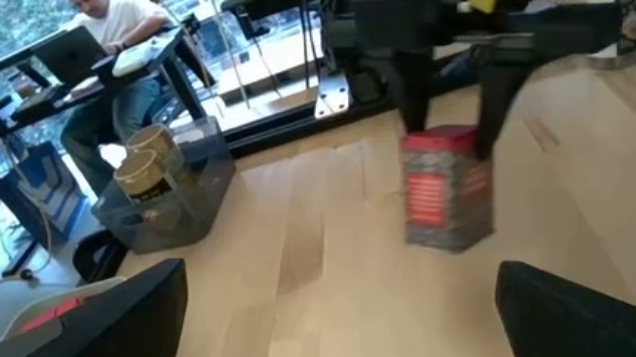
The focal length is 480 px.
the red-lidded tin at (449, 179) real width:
60 millimetres
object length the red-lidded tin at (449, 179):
87 millimetres
